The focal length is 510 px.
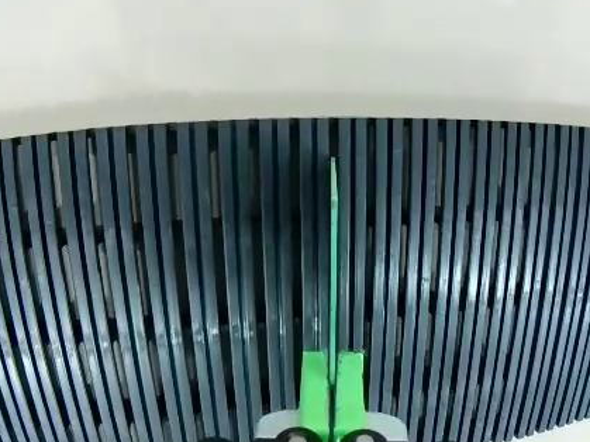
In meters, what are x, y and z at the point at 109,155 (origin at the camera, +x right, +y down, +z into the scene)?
(-0.072, -0.026, 0.186)

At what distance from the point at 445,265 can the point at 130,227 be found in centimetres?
13.7

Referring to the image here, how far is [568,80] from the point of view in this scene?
237 millimetres

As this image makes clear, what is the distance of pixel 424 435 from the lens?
242 mm

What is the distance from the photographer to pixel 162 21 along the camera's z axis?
199 millimetres

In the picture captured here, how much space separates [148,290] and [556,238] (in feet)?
0.639

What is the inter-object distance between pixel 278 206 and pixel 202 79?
0.064 metres

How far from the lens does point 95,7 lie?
192mm

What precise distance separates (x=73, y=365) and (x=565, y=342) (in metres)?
0.251

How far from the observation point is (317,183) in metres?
0.204

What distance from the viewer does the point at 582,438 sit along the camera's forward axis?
30.1cm

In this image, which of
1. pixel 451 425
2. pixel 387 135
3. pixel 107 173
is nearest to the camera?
pixel 107 173

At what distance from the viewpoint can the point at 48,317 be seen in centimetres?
19.5

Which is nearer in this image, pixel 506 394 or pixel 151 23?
pixel 151 23

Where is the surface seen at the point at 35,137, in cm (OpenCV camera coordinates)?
(-10.3, -3.4, 18.1)

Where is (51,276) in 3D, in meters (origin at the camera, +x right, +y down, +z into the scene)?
(-0.103, 0.022, 0.195)

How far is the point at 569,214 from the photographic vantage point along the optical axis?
22.7 cm

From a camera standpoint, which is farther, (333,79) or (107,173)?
(333,79)

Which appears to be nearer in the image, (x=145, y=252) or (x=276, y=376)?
(x=145, y=252)

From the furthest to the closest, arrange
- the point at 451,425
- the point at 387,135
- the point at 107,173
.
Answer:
the point at 451,425
the point at 387,135
the point at 107,173

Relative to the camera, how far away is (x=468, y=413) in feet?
0.803

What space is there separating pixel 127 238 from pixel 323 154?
0.085 meters

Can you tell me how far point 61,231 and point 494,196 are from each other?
0.189 m
